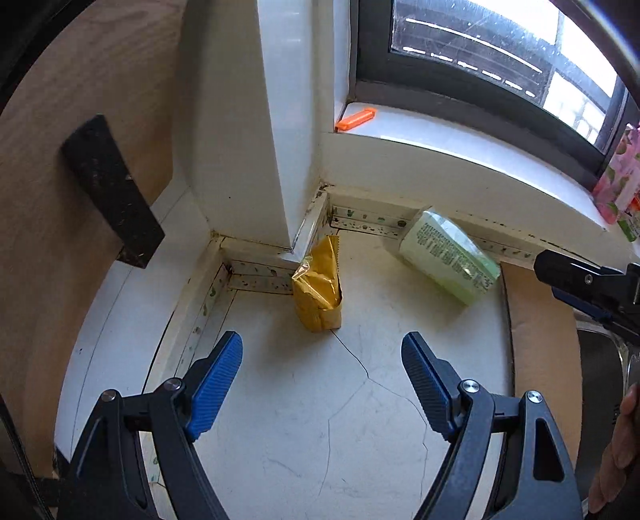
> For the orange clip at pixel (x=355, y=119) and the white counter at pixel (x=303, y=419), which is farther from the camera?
The orange clip is further.
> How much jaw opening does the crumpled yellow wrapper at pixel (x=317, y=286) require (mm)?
I'd put it at 40 millimetres.
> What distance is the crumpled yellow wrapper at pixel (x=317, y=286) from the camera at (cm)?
21 centimetres.
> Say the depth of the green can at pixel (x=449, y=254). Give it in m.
Maybe 0.21 metres.
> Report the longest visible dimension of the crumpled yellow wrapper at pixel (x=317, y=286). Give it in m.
Best guess, 0.08 metres.
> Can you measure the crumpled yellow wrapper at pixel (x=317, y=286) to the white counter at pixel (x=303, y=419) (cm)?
The distance is about 12 centimetres.
